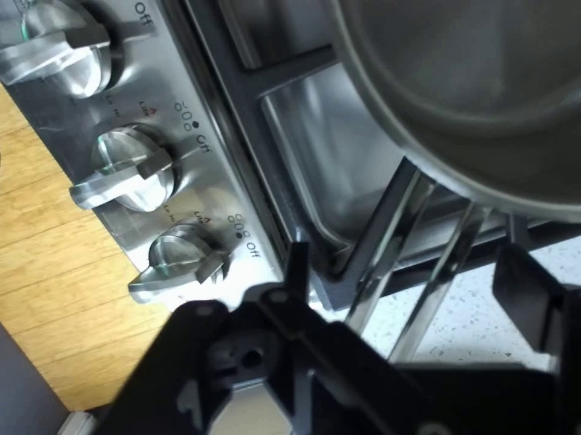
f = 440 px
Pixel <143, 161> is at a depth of 0.244m.
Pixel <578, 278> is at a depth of 0.300m.
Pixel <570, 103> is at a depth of 0.208m.
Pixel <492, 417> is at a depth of 0.080m.
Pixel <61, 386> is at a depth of 1.647m.
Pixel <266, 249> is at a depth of 0.273m.
